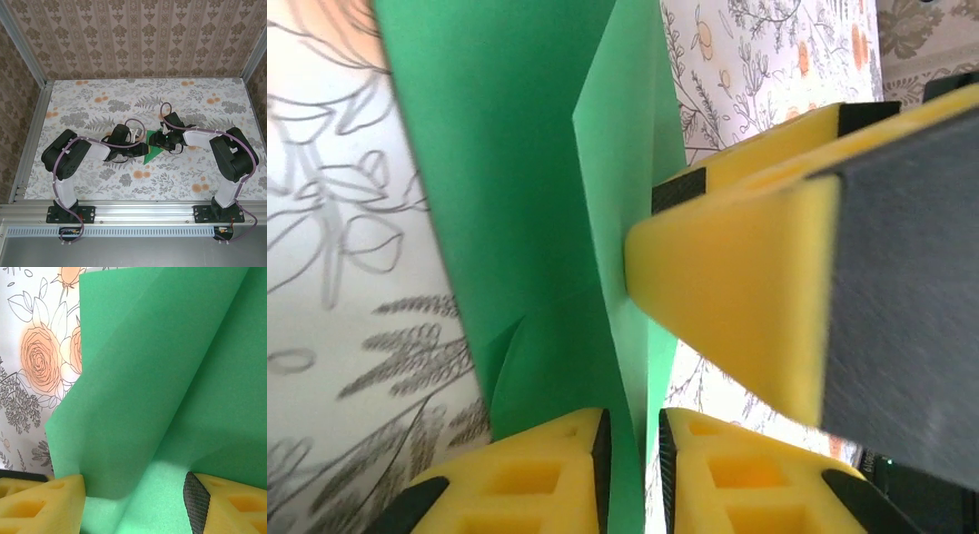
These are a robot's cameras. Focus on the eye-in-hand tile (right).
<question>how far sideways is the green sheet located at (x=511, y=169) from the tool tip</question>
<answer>My estimate is 1.0 in left.</answer>
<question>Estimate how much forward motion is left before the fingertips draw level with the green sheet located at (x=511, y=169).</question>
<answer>Still 0.8 in.</answer>
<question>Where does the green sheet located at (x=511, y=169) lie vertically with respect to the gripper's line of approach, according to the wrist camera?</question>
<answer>Should be 2.0 in up.</answer>
